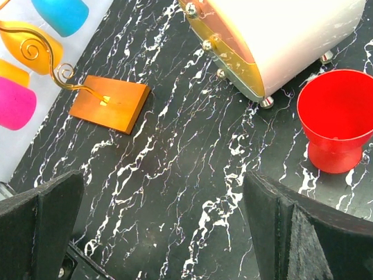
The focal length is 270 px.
how much left or right till im lined up with the red cup near (342, 117)
Use mm. Answer in JSON. Count right as positive. -> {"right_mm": 227}
Along the gripper's forward direction, how far do the fingertips have left to the red cup near (342, 117), in mm? Answer in JSON. -> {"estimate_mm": 165}
